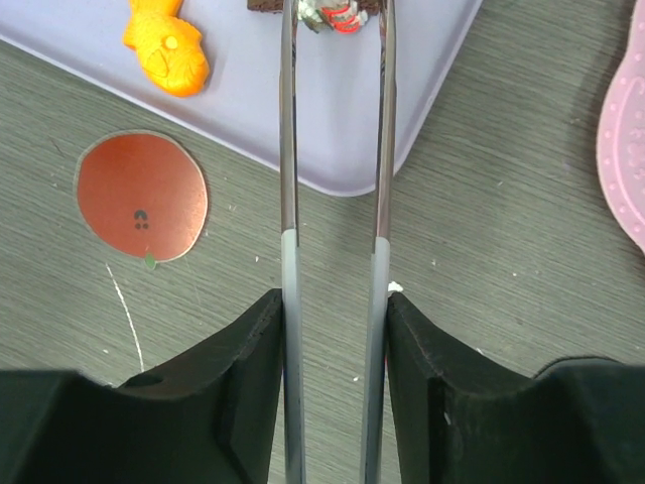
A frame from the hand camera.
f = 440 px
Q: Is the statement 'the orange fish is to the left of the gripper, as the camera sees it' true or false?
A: true
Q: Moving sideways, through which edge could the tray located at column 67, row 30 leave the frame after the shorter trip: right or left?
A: left
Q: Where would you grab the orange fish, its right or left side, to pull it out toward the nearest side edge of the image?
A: left
